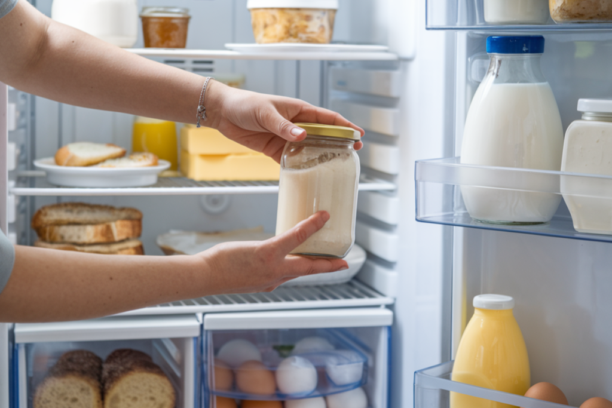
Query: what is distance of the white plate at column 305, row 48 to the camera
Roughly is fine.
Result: About 131 centimetres
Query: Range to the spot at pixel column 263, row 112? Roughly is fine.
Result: About 102 centimetres
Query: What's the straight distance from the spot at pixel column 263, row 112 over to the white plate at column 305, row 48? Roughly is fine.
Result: About 31 centimetres
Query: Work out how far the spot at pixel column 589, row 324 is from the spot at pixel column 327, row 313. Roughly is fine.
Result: About 39 centimetres
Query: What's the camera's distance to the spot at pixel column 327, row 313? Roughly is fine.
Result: About 135 centimetres
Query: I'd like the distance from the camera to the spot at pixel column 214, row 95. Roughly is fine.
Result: About 109 centimetres
